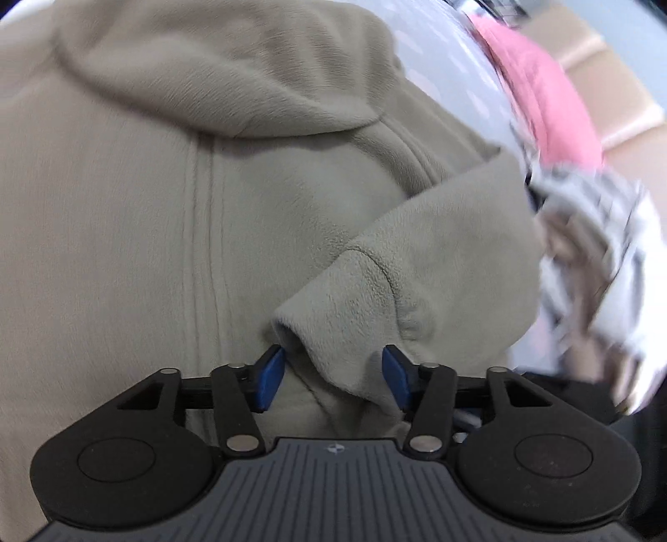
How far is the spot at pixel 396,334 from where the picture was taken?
Roughly 16.9 centimeters.
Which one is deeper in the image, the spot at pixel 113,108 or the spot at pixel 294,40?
It's the spot at pixel 294,40.
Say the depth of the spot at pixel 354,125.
Around 21.4 centimeters.
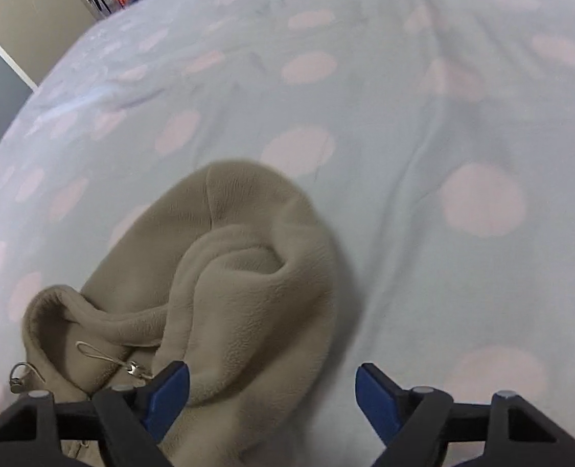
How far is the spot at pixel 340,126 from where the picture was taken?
Roughly 35.0 centimeters.
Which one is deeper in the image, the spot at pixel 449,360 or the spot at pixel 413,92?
It's the spot at pixel 413,92.
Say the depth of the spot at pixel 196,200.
Around 28.7 centimeters.
